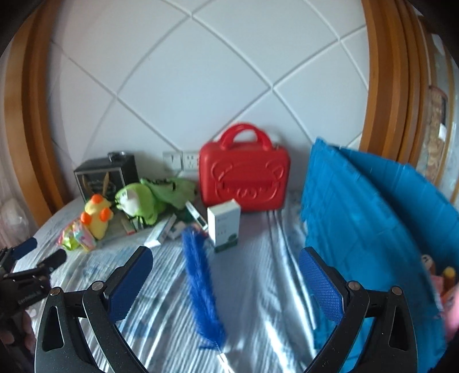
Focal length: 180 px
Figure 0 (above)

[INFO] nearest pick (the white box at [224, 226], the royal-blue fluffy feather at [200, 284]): The royal-blue fluffy feather.
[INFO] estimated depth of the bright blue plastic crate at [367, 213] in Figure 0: 16.9 centimeters.
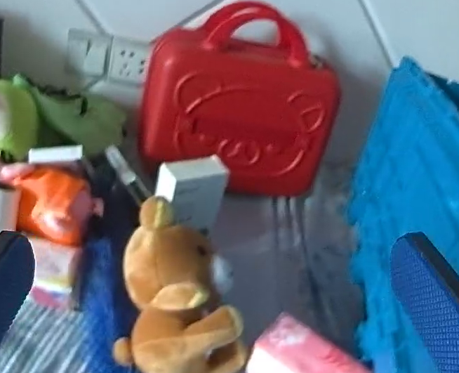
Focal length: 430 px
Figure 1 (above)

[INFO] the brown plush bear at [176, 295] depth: 37.5 centimeters.
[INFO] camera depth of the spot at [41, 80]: 72.6 centimeters.
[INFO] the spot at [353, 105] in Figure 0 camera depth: 54.2 centimeters.
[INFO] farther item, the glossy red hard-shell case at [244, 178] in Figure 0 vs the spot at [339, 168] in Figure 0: The glossy red hard-shell case at [244, 178] in Figure 0.
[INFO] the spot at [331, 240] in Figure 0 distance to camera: 25.6 centimeters.
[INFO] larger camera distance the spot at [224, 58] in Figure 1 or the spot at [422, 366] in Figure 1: The spot at [224, 58] in Figure 1.
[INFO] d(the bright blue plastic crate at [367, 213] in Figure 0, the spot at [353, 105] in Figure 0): 66.7 centimeters.
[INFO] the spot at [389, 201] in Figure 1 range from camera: 44.0 centimeters.
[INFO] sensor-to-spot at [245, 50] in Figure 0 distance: 45.4 centimeters.
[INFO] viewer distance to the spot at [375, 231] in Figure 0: 14.4 centimeters.
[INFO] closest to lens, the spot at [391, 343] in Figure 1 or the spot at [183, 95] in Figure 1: The spot at [391, 343] in Figure 1.
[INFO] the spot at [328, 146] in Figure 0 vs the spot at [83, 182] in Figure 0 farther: The spot at [83, 182] in Figure 0.
